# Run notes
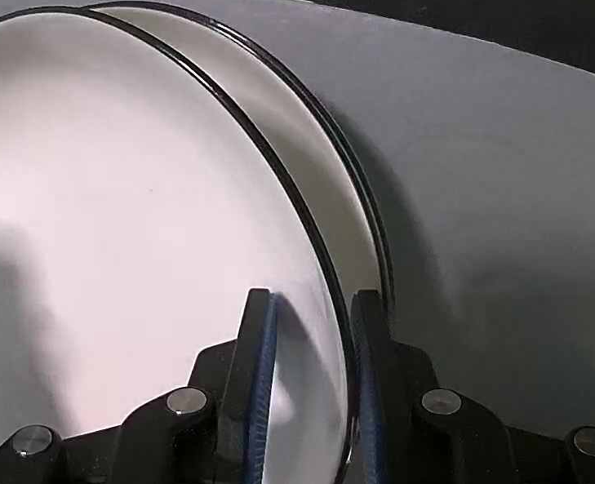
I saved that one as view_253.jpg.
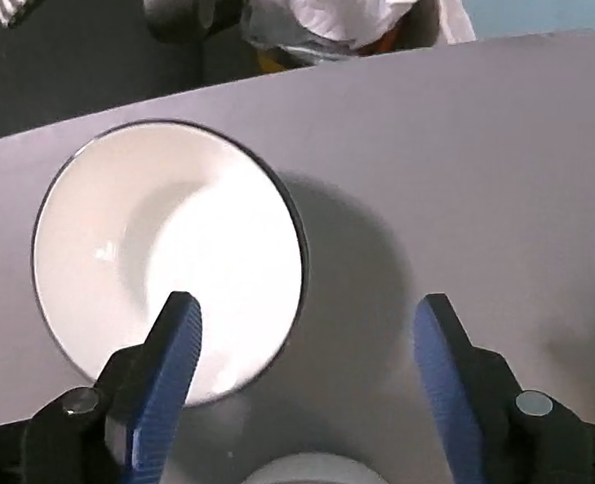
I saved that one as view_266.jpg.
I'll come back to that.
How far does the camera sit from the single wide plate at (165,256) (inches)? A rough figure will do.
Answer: Roughly 10 inches
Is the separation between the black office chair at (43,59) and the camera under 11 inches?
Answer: No
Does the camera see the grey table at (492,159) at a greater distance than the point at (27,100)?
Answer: No
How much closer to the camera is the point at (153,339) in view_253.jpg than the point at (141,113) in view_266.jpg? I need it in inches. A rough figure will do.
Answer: 5 inches
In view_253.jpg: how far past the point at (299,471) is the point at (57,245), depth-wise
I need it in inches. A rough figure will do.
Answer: Roughly 1 inch
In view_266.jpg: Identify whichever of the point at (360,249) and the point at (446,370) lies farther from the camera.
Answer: The point at (360,249)
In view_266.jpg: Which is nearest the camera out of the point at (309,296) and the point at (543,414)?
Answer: The point at (543,414)
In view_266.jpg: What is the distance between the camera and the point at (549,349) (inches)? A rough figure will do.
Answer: Roughly 10 inches
